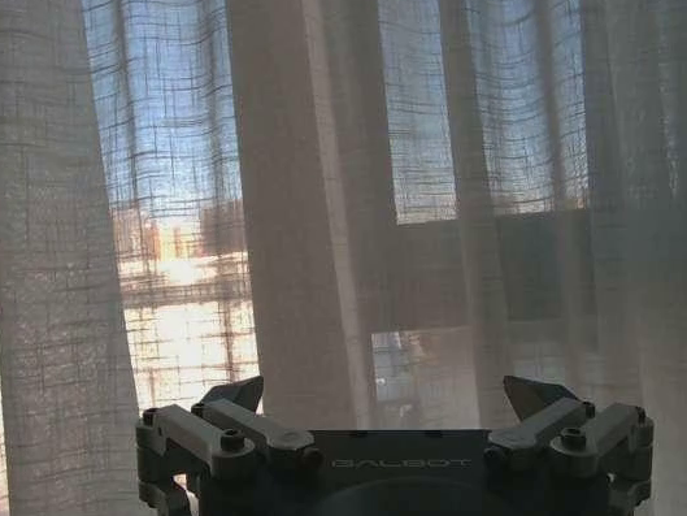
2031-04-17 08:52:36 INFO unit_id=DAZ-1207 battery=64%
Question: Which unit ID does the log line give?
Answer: The unit ID in the log line is DAZ-1207.

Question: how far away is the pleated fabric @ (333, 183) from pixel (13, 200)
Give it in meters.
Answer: 4.18

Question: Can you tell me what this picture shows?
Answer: A dark two-fingered robot gripper is in front of sheer curtains, with daylight coming through a window behind them.

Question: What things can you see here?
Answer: Sheer curtains, a window, a robot gripper

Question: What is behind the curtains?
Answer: A window

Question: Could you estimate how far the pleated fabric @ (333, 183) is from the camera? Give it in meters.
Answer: 6.57

